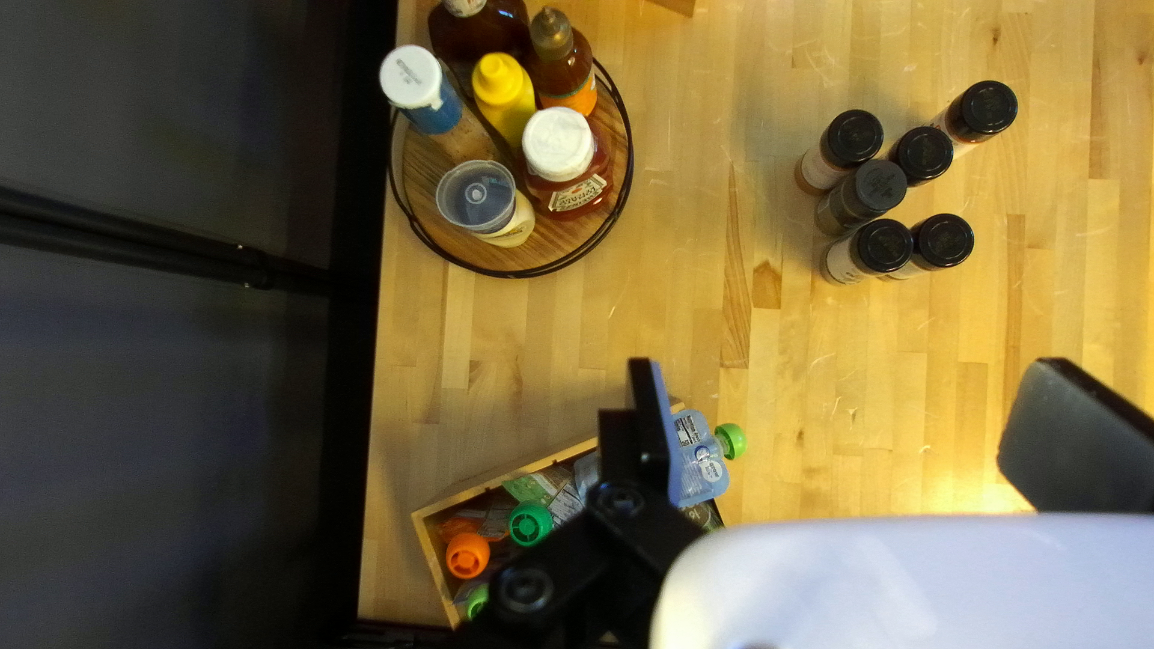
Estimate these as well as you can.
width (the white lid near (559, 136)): 5.2 cm
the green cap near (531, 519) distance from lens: 48.3 cm
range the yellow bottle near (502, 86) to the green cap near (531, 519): 33.2 cm
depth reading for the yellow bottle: 48.1 cm
